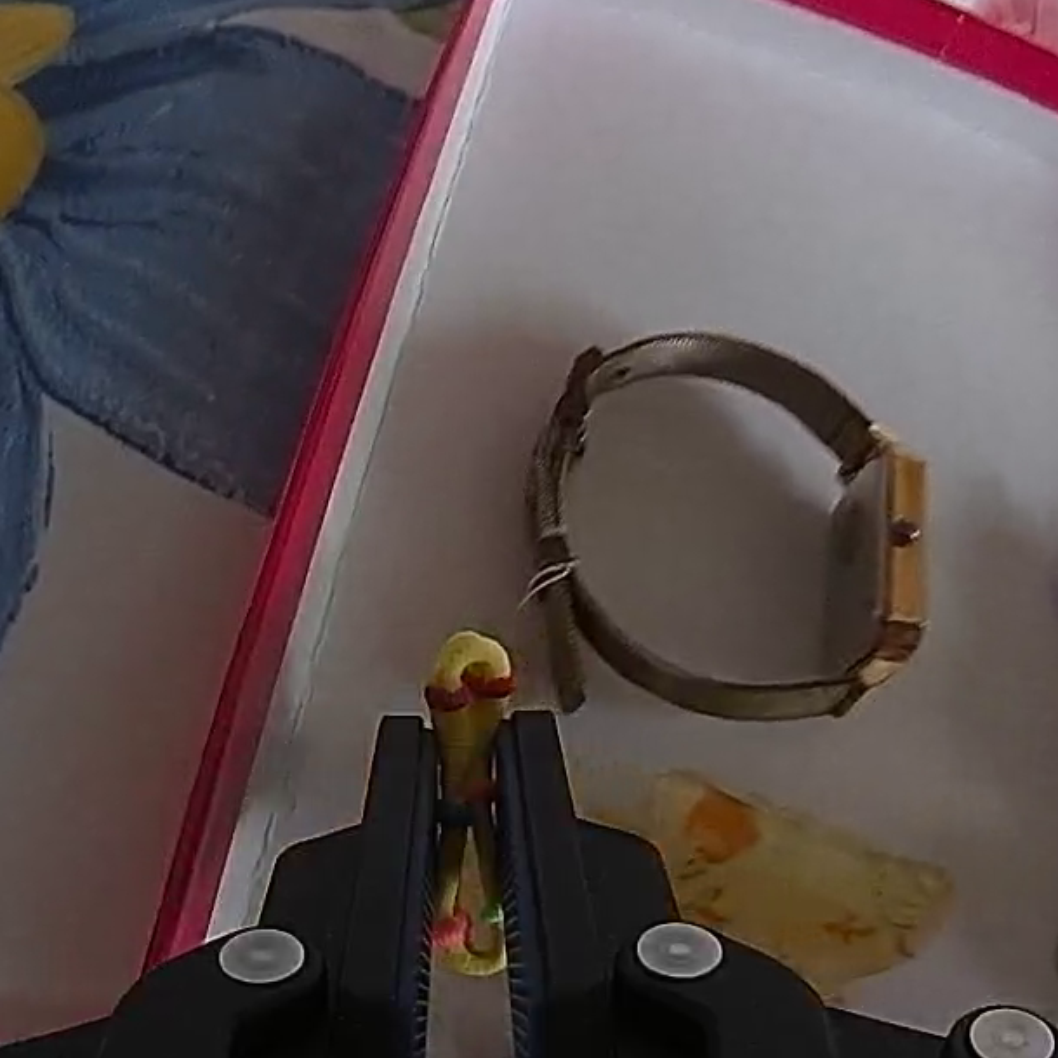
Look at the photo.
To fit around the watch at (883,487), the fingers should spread 0.06 m.
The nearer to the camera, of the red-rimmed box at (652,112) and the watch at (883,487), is the watch.
